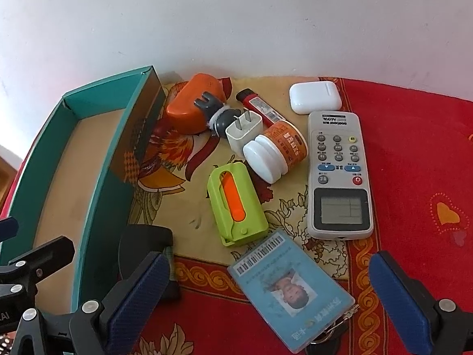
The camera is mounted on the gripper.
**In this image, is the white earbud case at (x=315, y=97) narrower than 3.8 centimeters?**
no

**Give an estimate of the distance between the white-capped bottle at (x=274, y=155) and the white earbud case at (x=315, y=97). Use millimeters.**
about 98 millimeters

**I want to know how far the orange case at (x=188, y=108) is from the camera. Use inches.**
about 9.3 inches

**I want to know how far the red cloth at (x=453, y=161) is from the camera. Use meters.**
about 0.222 meters

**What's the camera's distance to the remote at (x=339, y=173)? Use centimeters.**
about 21.2 centimeters

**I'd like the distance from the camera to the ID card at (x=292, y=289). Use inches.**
about 6.6 inches

